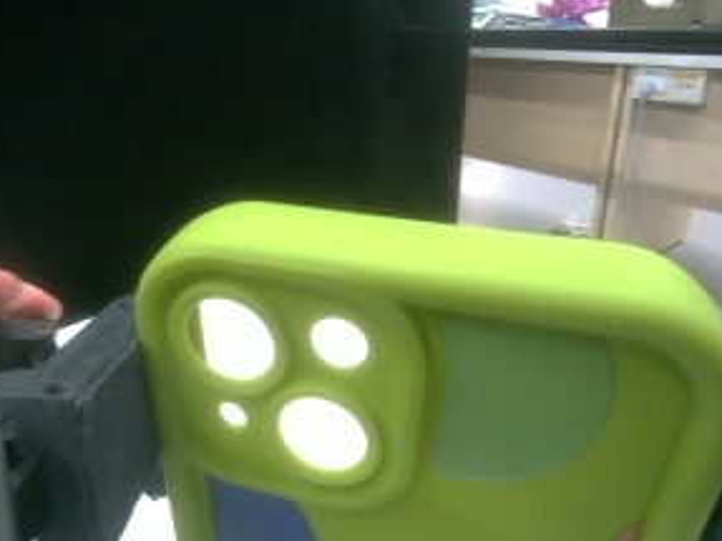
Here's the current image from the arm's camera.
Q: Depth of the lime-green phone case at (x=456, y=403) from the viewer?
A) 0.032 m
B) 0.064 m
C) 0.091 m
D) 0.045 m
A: B
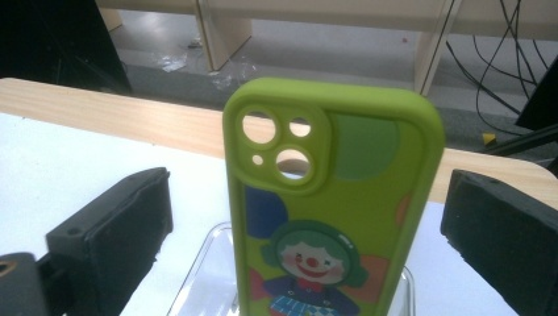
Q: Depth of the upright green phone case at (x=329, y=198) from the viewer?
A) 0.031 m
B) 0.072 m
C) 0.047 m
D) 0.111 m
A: D
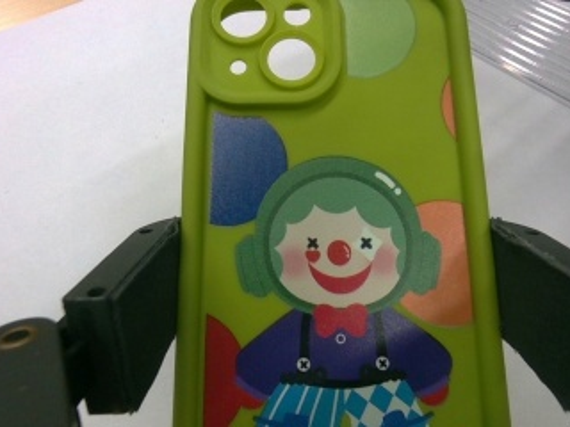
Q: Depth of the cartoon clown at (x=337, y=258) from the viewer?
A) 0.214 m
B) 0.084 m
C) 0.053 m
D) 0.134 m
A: B
